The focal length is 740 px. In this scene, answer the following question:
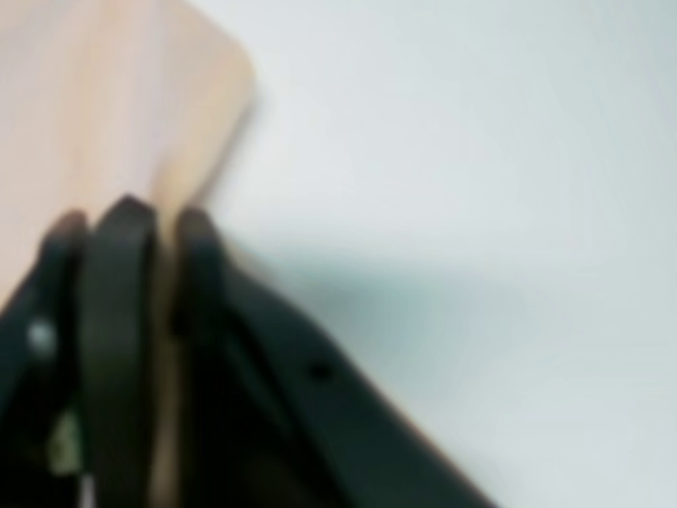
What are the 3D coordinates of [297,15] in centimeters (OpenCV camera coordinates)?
(-0.8, -4.2, 13.5)

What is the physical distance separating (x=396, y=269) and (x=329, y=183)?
1.8cm

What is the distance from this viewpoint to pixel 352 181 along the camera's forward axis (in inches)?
5.11

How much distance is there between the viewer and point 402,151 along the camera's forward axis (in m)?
0.131

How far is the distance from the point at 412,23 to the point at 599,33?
0.029 meters

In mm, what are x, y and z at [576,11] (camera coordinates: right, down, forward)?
(37, -39, 136)

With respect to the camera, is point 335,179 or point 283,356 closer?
point 283,356

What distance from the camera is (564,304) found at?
0.126m

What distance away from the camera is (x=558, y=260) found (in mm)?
128

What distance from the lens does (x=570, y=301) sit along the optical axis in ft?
0.415

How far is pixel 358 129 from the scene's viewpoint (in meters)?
0.131

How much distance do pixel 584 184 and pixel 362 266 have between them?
0.036 metres

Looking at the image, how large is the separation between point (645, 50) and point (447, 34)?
0.030 metres

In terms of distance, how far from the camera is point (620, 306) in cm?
12.7

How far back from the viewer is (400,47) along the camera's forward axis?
0.134m

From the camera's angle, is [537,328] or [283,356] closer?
[283,356]

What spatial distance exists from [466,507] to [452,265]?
0.062 metres

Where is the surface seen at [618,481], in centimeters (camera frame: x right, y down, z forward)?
(4.0, 3.4, 12.1)

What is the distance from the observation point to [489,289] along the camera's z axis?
12.6 centimetres
